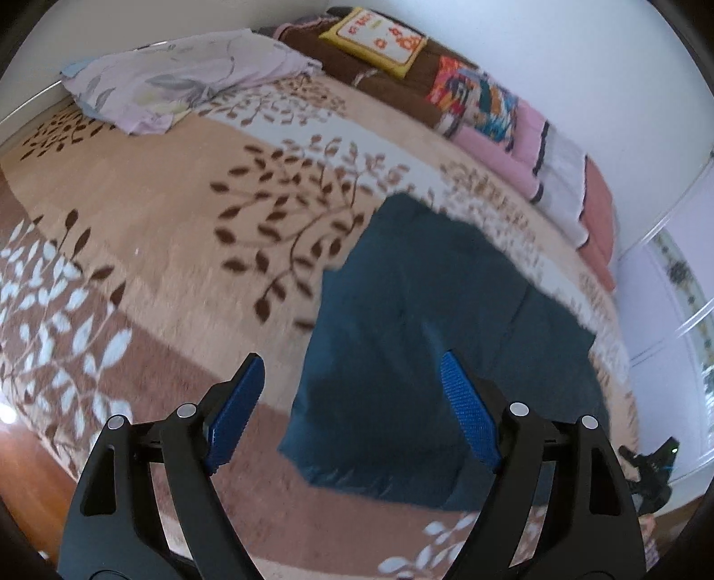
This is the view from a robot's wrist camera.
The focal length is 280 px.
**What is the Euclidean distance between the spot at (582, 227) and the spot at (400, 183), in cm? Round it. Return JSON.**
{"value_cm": 95}

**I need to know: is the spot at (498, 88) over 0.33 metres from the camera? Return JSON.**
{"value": true}

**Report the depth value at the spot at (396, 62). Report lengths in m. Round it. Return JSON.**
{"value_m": 0.73}

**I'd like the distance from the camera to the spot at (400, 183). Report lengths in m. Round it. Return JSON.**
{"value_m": 0.45}

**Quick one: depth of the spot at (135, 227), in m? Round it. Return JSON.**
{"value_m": 0.21}

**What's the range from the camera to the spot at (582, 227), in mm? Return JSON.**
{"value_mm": 833}

